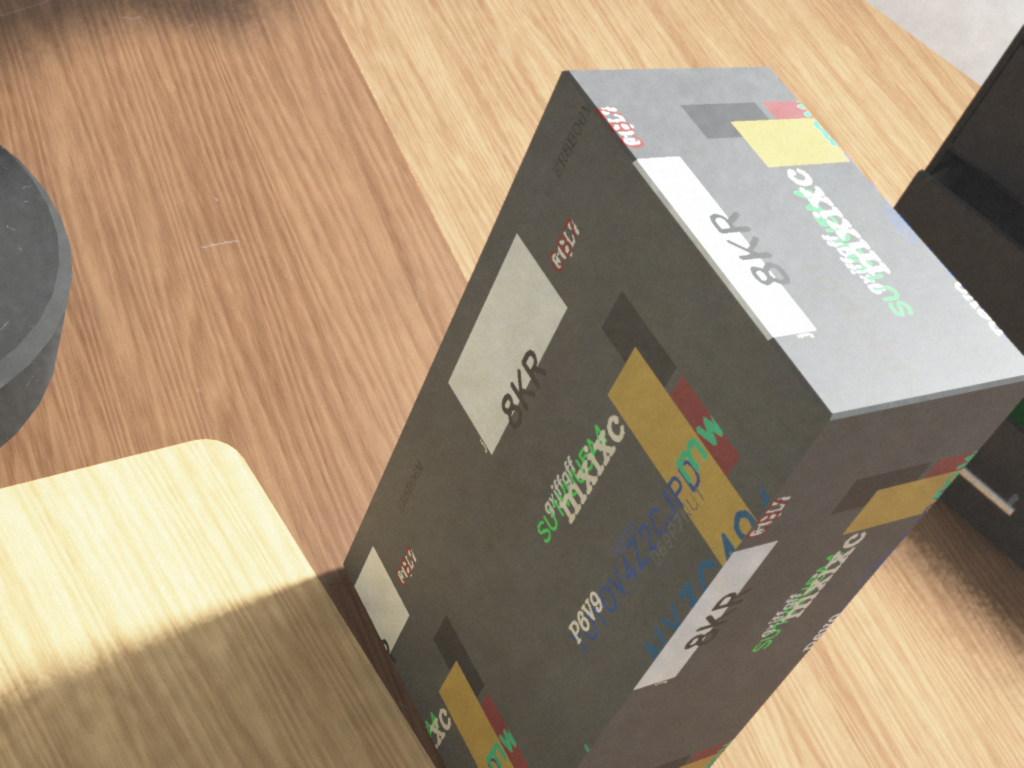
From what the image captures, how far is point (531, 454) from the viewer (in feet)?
1.072

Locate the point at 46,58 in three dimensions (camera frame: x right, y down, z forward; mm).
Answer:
(-162, -113, 518)

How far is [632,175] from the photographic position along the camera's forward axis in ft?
0.938

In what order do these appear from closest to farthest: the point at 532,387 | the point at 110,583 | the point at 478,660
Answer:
the point at 532,387 → the point at 478,660 → the point at 110,583

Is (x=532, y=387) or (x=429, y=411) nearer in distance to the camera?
(x=532, y=387)

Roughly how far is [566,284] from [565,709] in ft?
0.310

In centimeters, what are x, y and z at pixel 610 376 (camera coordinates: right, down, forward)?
(2.0, -0.2, 30.0)

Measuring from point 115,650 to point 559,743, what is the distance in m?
0.115

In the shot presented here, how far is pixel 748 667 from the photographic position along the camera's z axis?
1.091 ft

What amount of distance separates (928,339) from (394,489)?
153 mm

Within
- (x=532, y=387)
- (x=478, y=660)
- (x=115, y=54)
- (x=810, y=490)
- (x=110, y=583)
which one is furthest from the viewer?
(x=115, y=54)

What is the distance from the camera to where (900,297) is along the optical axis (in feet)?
0.932

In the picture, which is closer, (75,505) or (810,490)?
(810,490)

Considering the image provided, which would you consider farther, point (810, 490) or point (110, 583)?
point (110, 583)

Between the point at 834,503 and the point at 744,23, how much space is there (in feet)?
8.124

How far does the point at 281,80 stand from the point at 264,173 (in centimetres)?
5.8

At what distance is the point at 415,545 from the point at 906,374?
15.0cm

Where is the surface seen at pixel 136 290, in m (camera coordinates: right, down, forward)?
(-0.115, -0.029, 0.456)

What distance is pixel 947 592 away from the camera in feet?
5.885

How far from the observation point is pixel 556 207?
307mm

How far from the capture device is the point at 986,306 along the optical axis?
1802 mm

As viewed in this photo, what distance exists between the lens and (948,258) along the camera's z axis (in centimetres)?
181.1

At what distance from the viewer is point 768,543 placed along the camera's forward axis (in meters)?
0.281
